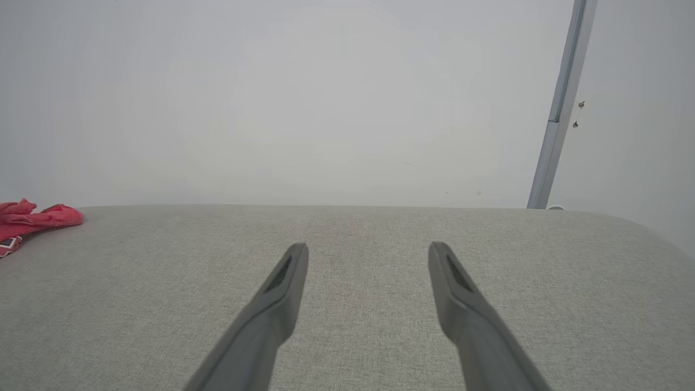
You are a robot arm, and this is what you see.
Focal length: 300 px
Point 642,167 is how far from the camera? Answer in meters.
=> ~0.599 meters
Depth reading at point 495,273? Answer in meters.
=> ~0.291 meters
what is distance between point 380,384 and point 495,273
Answer in meters.
=> ~0.168 meters
Which object lies further away from the lens, point 32,275 or point 487,346?
=> Point 32,275
what depth is point 380,384 at
Answer in meters.
=> ~0.198 meters
Which is farther from the spot the photo was taken from, point 101,301 or point 345,6?
=> Point 345,6
